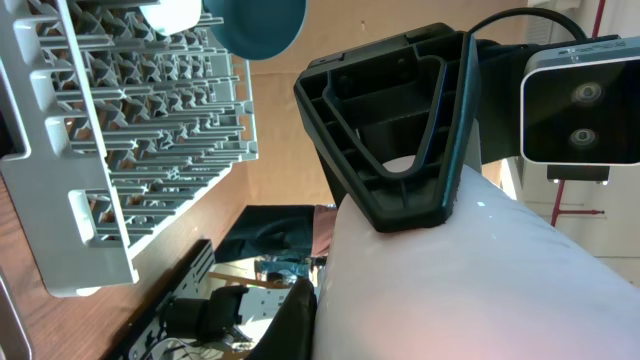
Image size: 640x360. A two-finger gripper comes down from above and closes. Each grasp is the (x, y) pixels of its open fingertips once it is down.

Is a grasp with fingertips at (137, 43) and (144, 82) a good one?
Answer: No

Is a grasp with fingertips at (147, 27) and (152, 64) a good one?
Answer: Yes

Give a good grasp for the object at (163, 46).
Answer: [[148, 27], [154, 65]]

